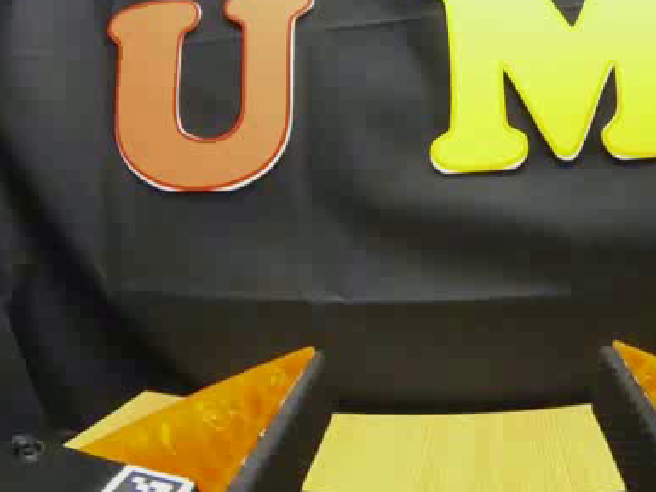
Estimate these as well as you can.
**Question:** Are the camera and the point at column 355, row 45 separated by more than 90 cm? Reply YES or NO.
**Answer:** NO

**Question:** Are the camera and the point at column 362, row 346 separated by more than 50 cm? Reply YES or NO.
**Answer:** YES

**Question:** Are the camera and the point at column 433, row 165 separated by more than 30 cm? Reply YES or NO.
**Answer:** YES

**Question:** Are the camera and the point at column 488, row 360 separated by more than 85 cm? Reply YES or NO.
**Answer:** NO

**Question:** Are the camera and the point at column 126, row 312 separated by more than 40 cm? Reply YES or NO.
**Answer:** YES

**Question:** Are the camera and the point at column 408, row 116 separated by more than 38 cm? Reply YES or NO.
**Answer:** YES

